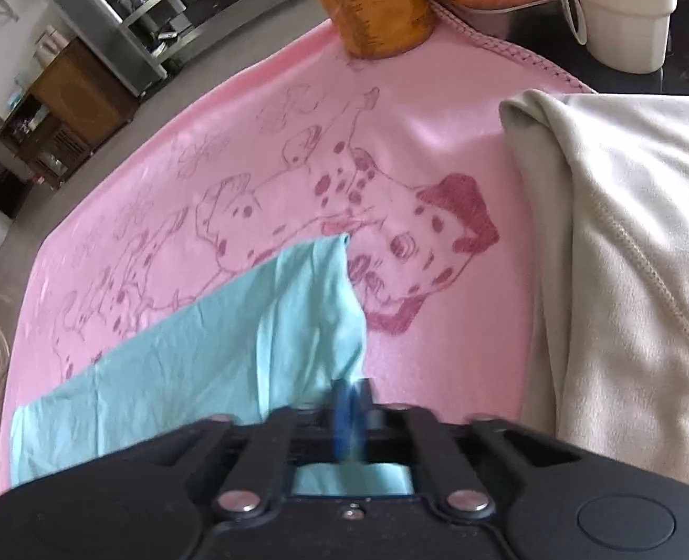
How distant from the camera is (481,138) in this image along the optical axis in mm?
217

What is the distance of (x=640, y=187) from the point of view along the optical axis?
131 millimetres

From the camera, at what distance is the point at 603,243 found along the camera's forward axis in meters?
0.126

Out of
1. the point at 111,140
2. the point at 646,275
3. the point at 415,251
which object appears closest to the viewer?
the point at 646,275

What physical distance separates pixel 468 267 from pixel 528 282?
0.099 ft

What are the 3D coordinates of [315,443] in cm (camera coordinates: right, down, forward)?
(-0.7, 4.0, 9.2)

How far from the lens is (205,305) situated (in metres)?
0.244

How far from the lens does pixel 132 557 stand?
0.126ft

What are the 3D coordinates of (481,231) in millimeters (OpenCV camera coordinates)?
(68, -25, 187)

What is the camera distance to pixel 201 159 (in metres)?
0.356

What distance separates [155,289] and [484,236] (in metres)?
0.240

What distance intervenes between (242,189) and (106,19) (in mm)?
2131

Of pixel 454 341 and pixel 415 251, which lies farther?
pixel 415 251

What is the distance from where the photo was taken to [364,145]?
10.22 inches

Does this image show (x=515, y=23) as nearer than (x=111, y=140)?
Yes

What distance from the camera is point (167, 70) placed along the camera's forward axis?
1.863 m

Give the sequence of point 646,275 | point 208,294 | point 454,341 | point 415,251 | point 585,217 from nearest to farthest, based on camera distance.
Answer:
point 646,275
point 585,217
point 454,341
point 415,251
point 208,294

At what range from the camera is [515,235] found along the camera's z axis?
178 mm

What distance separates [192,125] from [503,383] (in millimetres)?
418

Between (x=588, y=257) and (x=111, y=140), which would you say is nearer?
(x=588, y=257)

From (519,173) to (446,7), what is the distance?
209mm

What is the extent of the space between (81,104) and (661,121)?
94.36 inches

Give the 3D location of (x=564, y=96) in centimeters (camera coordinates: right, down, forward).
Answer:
(12.4, -10.6, 18.1)
